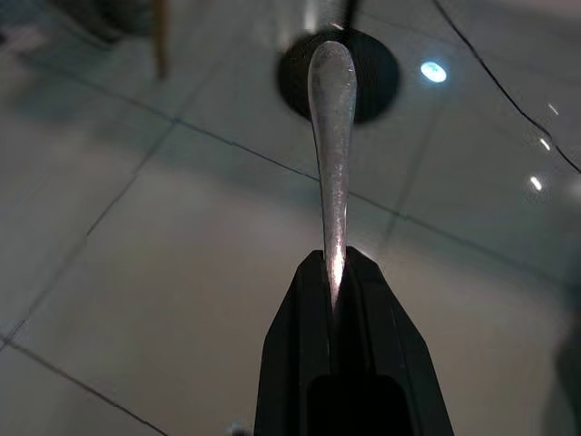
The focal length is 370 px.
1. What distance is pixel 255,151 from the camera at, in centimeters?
About 92.0cm.
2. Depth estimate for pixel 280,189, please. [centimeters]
That's 87.6cm.
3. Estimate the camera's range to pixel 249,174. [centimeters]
About 89.0cm.
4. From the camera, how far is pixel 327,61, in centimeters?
About 11.9cm.
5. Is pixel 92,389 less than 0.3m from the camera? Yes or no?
no
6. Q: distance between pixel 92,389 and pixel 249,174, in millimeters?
Around 546mm, point to point.
